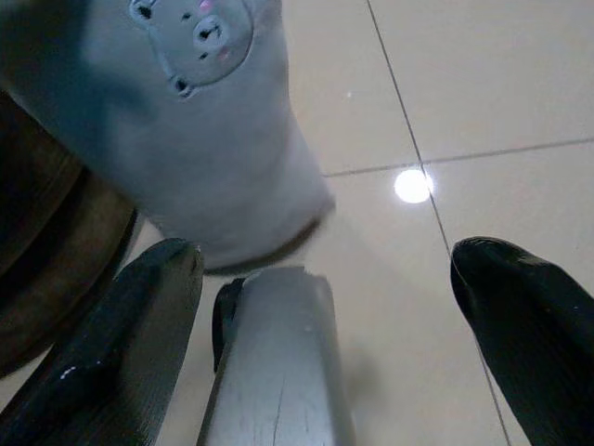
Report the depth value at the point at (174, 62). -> 28.9cm.
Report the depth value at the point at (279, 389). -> 14.9cm.
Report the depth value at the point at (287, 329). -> 18.4cm.
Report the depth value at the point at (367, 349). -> 54.4cm.
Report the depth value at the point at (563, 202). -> 61.9cm.
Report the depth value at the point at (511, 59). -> 78.0cm.
